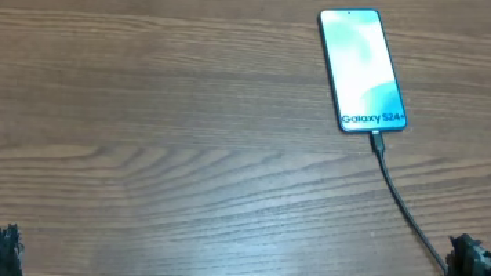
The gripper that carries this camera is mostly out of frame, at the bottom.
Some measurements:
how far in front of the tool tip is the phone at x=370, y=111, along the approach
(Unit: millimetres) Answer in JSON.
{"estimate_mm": 364}

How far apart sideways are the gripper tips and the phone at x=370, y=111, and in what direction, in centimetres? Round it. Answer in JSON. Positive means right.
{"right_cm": 14}

